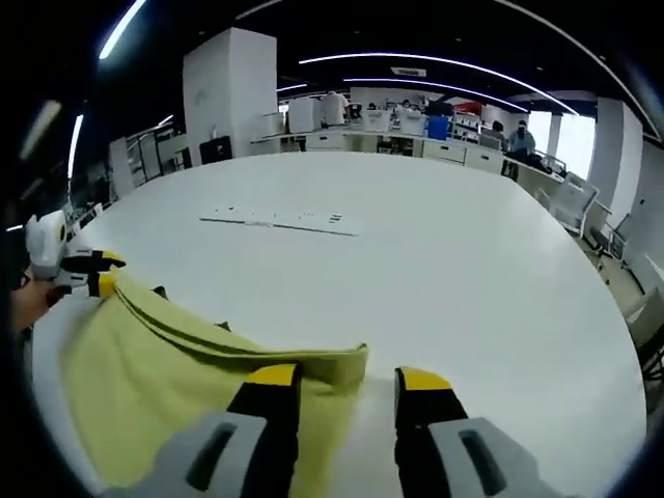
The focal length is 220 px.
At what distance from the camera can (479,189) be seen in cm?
43.6

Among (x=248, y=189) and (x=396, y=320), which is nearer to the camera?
(x=396, y=320)

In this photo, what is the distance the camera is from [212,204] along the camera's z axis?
1.261ft

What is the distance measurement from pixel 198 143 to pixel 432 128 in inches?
113.22

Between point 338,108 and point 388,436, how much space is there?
14.329 ft

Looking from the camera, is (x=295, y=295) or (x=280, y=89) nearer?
(x=295, y=295)

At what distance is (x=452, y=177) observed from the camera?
49.6 cm

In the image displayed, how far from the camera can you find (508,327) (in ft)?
0.467

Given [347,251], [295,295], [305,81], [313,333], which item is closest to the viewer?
[313,333]

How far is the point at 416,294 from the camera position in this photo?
0.181 metres

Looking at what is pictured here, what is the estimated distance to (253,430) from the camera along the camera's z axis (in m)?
0.052

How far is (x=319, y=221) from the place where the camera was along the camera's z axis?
11.39 inches

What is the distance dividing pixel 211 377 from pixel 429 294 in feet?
0.597

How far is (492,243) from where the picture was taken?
0.245 metres

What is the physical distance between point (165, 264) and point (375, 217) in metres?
0.303

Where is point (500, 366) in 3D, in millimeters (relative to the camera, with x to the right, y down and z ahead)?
(115, 74, 116)

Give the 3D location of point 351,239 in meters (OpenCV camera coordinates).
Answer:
(0.009, -0.030, 0.253)

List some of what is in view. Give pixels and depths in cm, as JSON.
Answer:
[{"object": "strip", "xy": [280, 220], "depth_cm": 29.8}, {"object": "garment", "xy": [176, 384], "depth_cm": 10.6}]
